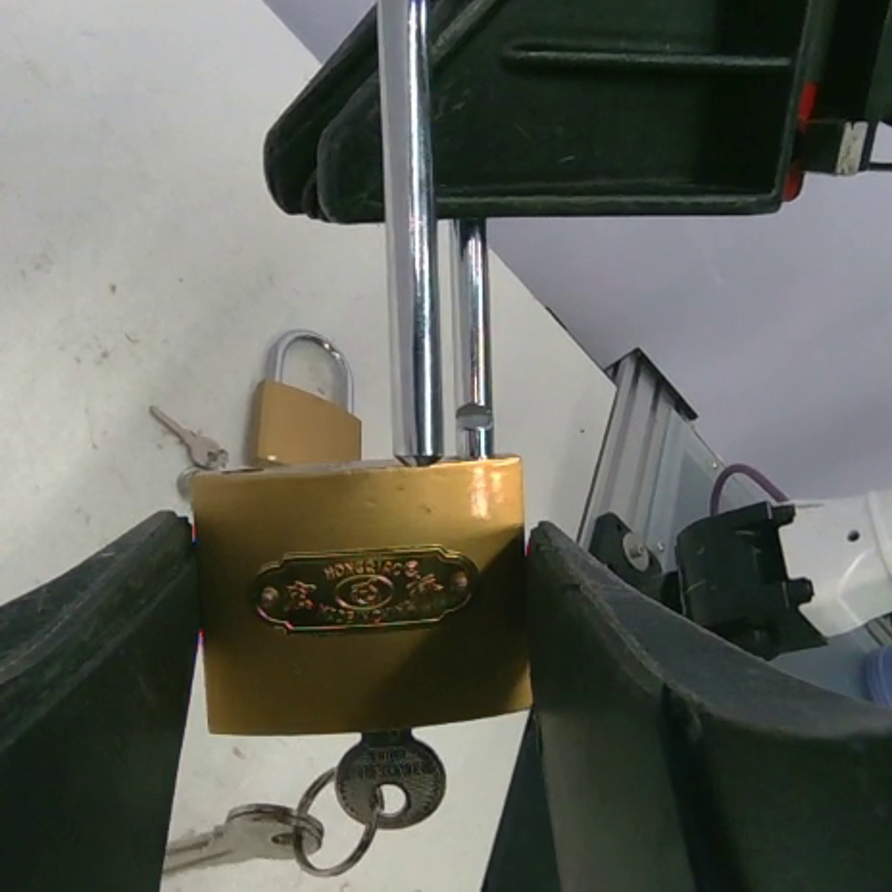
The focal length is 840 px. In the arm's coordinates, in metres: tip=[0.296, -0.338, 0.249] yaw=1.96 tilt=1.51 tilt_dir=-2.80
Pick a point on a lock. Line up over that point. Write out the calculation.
Lock: at (304, 425)
Where the gripper would land: (359, 535)
Error right in the image: about 0.115 m (measured in the arm's xy plane; from this camera angle, the point appears left of the landing spot)
Error up in the image: about 0.194 m
Image right, in the arm's axes = (cos(yaw), sin(yaw)) = (cos(1.96), sin(1.96)) = (-0.379, 0.925)
Image up, in the arm's axes = (-sin(yaw), cos(yaw)) = (-0.925, -0.379)
Move = error right * image right + error up * image up = 0.115 * (-0.379, 0.925) + 0.194 * (-0.925, -0.379) = (-0.223, 0.033) m
New position = tip + move = (0.296, -0.338) + (-0.223, 0.033) = (0.073, -0.305) m
Length of the move = sqrt((-0.223)^2 + 0.033^2) = 0.225 m
Lined up before the move (within 0.02 m)? 0.225 >= 0.02, so no
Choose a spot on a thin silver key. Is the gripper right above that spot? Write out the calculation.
Thin silver key: at (208, 450)
Where the gripper would land: (359, 535)
Error right in the image: about 0.070 m (measured in the arm's xy plane; from this camera angle, the point appears left of the landing spot)
Error up in the image: about 0.166 m
Image right, in the arm's axes = (cos(yaw), sin(yaw)) = (cos(1.96), sin(1.96)) = (-0.379, 0.925)
Image up, in the arm's axes = (-sin(yaw), cos(yaw)) = (-0.925, -0.379)
Move = error right * image right + error up * image up = 0.070 * (-0.379, 0.925) + 0.166 * (-0.925, -0.379) = (-0.180, 0.002) m
New position = tip + move = (0.296, -0.338) + (-0.180, 0.002) = (0.116, -0.336) m
Length of the move = sqrt((-0.180)^2 + 0.002^2) = 0.180 m
Lined up (within 0.02 m)? 0.180 >= 0.02, so no
